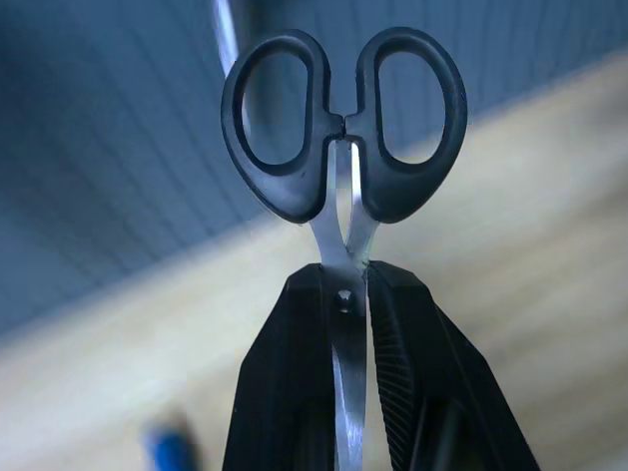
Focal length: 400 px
Seen from the camera, the spot at x=197, y=136 lies at a depth of 240 millimeters.
The range from the camera to the spot at x=523, y=32 is 270 millimeters.
The range from the camera to the spot at x=51, y=45 is 187 millimeters.
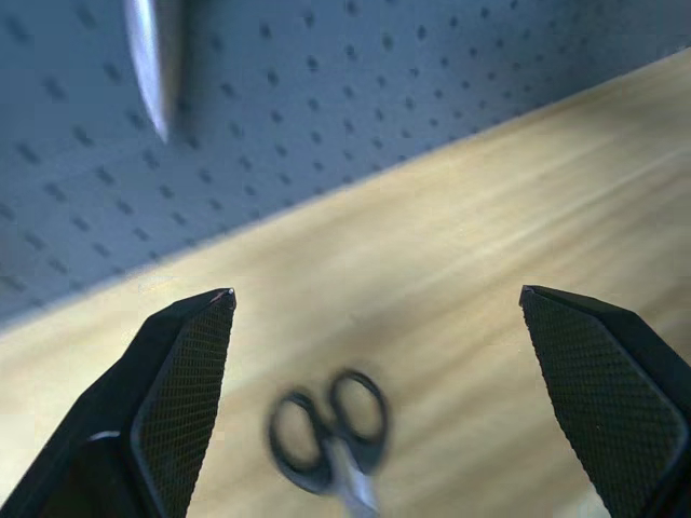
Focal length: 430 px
Seen from the camera, the spot at x=66, y=309 lies at a depth of 256 millimeters.
The range from the camera to the spot at x=96, y=158 is 206 millimeters.
The range from the camera to the spot at x=645, y=496 is 64 millimeters.
